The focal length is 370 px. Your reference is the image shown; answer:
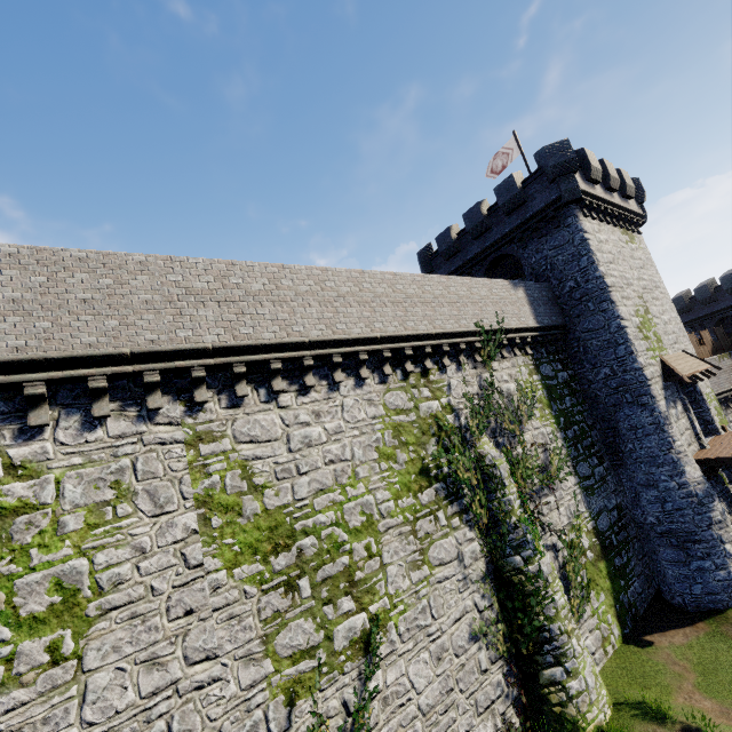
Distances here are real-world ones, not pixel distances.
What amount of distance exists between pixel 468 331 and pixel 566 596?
10.2 meters

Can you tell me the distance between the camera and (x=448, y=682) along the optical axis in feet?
34.1

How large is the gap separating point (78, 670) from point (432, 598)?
8.52 meters

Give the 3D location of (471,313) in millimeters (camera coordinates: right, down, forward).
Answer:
(4519, -2223, 15633)

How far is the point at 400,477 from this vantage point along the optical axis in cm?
1166

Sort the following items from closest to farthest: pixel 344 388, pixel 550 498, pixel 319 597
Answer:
pixel 319 597, pixel 344 388, pixel 550 498

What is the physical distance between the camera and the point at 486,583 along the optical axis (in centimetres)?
1221

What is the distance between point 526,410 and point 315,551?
1143cm

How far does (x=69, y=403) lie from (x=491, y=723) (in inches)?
558

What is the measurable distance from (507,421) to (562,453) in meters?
4.35

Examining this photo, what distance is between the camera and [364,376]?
1185 centimetres

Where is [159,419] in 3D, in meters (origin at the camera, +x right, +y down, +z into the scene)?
(-4.79, 1.23, 8.49)

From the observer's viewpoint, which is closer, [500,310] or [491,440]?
[491,440]

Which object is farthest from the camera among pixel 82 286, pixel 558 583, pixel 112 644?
pixel 558 583

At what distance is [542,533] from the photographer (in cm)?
1452

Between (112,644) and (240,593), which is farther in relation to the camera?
(240,593)

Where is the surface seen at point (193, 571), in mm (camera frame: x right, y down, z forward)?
(-3740, 4461, 7953)

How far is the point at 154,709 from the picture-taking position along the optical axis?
6.96m

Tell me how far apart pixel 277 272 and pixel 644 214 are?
26.7 m

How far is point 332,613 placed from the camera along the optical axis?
924 centimetres

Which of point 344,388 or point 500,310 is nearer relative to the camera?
point 344,388

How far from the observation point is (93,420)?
7.81 m

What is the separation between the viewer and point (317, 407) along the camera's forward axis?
10812mm
